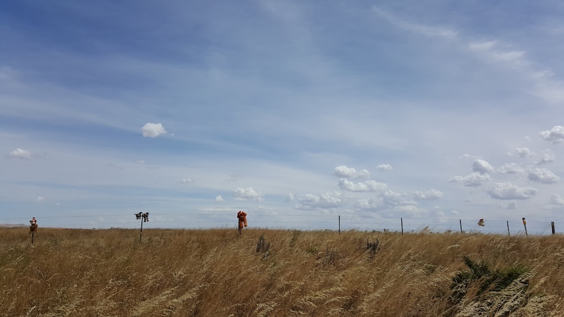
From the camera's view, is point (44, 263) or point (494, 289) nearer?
point (494, 289)

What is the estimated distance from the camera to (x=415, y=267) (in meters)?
8.64

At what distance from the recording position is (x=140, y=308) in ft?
15.7

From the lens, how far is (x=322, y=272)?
760cm

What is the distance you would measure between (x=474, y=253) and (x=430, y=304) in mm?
6425

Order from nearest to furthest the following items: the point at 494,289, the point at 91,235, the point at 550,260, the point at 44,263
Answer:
the point at 494,289
the point at 44,263
the point at 550,260
the point at 91,235

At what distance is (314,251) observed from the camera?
10469 mm

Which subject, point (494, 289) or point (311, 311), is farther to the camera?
point (494, 289)

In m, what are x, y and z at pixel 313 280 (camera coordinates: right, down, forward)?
(0.60, 2.35, 6.70)

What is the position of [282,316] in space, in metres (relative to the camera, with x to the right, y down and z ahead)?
(0.00, 2.37, 5.23)

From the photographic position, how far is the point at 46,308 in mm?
5281

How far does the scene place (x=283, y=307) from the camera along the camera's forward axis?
5.45 meters

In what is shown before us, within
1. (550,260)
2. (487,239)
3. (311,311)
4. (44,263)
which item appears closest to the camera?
(311,311)

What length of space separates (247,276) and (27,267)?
4.71m

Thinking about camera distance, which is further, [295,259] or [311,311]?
[295,259]

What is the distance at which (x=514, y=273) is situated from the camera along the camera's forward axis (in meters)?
6.71

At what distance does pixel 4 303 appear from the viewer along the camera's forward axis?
522 cm

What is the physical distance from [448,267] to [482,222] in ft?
49.5

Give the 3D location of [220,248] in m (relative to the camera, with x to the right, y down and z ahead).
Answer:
(-1.80, 2.62, 10.16)

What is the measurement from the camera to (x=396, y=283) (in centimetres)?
657

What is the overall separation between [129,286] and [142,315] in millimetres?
1769

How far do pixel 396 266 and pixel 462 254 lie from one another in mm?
3300

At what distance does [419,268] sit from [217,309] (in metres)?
5.41
